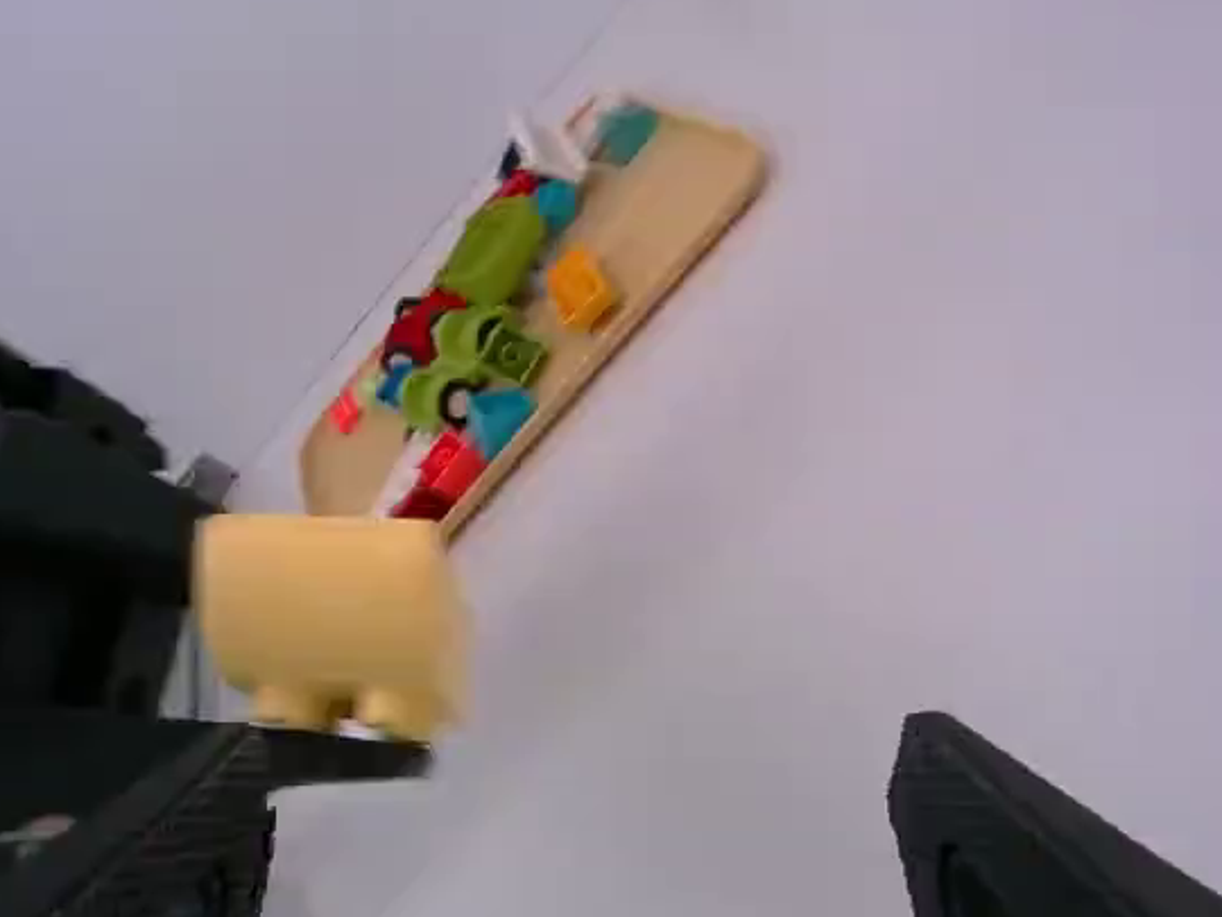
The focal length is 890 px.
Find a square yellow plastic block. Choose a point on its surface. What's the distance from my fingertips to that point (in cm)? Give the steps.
Where the fingertips would meet: at (584, 768), depth ≈ 9.5 cm
Square yellow plastic block: at (582, 295), depth ≈ 51.2 cm
Forward = object depth - fingertip depth = 51.2 - 9.5 = 41.7 cm
Right of the fingertips ≈ 0.2 cm
Down from the fingertips ≈ -12.0 cm
Distance = √(forward² + right² + down²) = √(41.7² + 0.2² + (-12.0)²) = 43.4 cm
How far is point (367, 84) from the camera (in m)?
0.74
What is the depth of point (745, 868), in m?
0.29
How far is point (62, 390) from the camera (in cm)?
18.1
